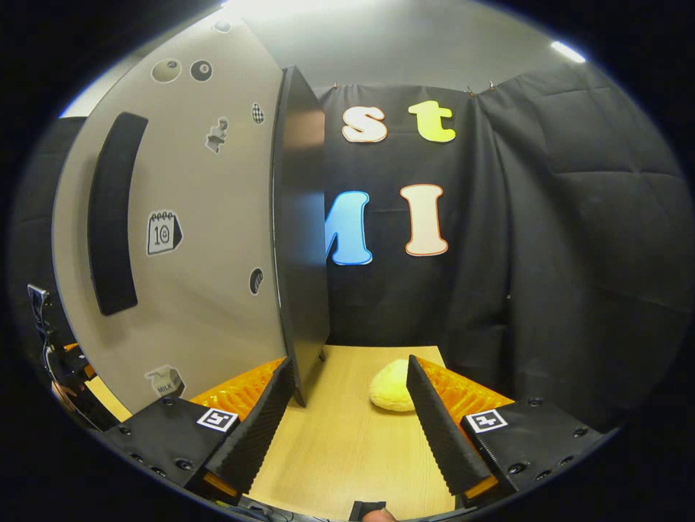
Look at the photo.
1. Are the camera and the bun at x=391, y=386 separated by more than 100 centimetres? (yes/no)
No
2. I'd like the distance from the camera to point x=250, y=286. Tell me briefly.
Point x=250, y=286 has a depth from the camera of 31.9 centimetres.
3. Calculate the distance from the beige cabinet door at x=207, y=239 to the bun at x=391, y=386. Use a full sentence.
The 3D distance between the beige cabinet door at x=207, y=239 and the bun at x=391, y=386 comes to 49.8 centimetres.
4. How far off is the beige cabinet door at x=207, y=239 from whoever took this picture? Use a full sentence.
The distance from the camera to the beige cabinet door at x=207, y=239 comes out to 23.1 centimetres.
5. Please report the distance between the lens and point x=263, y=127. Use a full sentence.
The estimated depth of point x=263, y=127 from the camera is 32.2 centimetres.
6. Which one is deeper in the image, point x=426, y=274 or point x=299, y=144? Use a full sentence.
Looking at point x=299, y=144 and point x=426, y=274, the one further back is point x=426, y=274.
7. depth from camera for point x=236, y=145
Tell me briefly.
Looking through the camera, point x=236, y=145 is about 26.2 centimetres away.
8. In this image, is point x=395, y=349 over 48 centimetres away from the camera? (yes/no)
Yes
